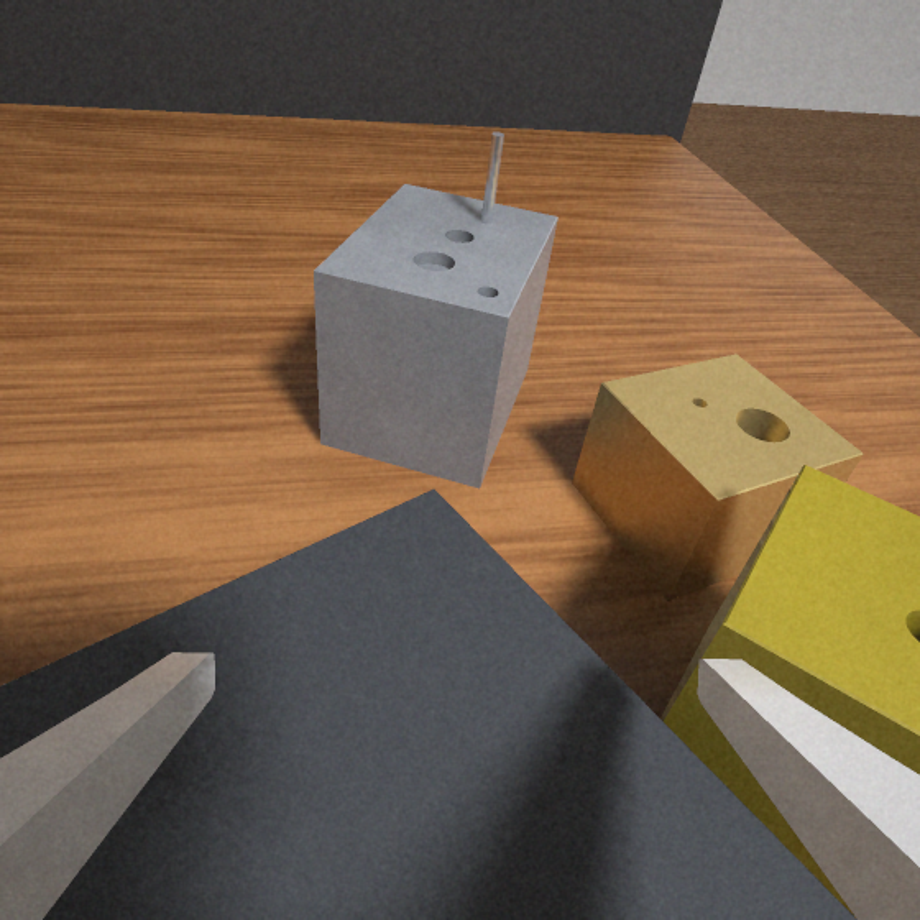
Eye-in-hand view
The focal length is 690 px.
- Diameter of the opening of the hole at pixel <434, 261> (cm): 1.5
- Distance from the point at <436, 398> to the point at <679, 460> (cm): 8.5
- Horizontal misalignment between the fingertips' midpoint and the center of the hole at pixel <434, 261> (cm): 16.0
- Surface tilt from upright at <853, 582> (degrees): 90
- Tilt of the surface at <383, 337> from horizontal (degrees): 90
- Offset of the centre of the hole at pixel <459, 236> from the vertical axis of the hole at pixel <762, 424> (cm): 12.3
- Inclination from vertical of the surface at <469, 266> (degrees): 90
